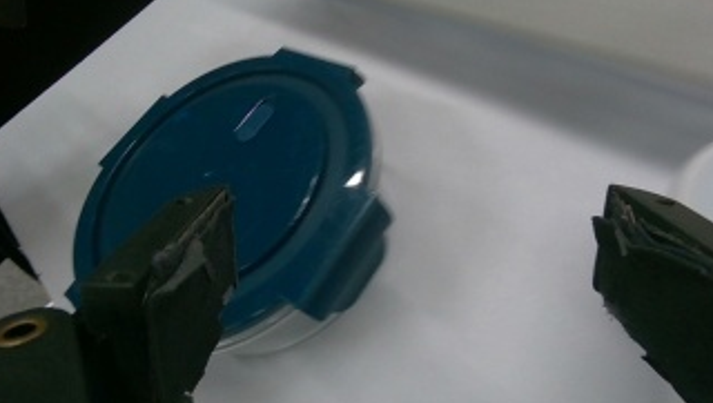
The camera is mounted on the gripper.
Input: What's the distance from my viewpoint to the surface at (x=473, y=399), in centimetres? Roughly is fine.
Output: 20 centimetres
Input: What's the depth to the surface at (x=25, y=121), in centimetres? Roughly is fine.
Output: 44 centimetres
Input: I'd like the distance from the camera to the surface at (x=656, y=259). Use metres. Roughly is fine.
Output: 0.08 metres
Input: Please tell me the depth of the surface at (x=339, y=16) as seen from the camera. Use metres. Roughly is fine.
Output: 0.36 metres
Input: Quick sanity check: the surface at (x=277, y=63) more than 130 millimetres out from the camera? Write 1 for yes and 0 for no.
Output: 1
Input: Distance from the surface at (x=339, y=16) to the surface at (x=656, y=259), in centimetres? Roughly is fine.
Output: 32 centimetres
